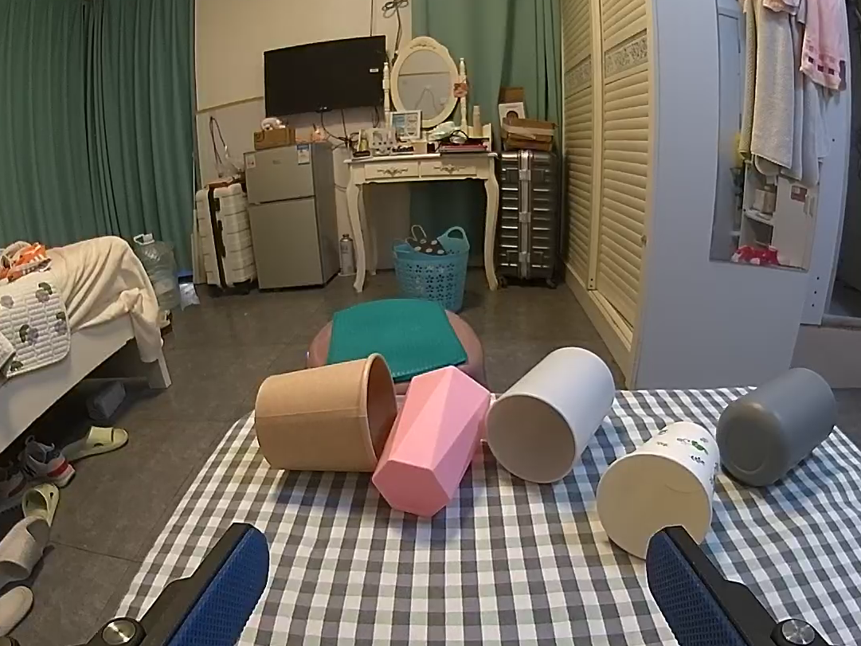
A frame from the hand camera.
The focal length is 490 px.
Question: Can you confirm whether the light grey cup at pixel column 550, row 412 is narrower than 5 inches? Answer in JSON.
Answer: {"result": true}

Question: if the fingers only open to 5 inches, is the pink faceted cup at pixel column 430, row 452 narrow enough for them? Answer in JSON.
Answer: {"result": true}

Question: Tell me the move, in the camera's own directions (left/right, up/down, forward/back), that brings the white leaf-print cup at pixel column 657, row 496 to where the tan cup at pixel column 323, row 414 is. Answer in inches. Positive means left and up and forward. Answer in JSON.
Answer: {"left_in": 7.9, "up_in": 1.7, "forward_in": 2.3}

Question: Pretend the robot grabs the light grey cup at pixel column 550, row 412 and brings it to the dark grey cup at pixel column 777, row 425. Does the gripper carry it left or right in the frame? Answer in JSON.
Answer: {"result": "right"}

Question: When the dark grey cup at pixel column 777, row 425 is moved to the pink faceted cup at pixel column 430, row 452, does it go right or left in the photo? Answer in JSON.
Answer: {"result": "left"}

